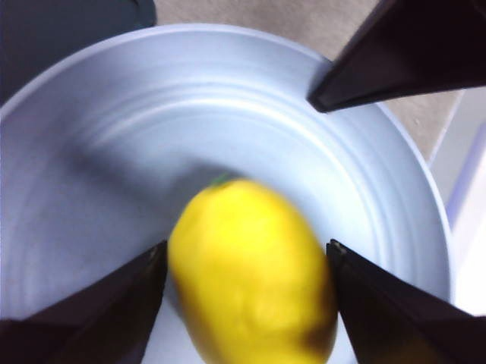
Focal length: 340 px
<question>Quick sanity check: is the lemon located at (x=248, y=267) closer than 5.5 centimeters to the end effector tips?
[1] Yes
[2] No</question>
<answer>1</answer>
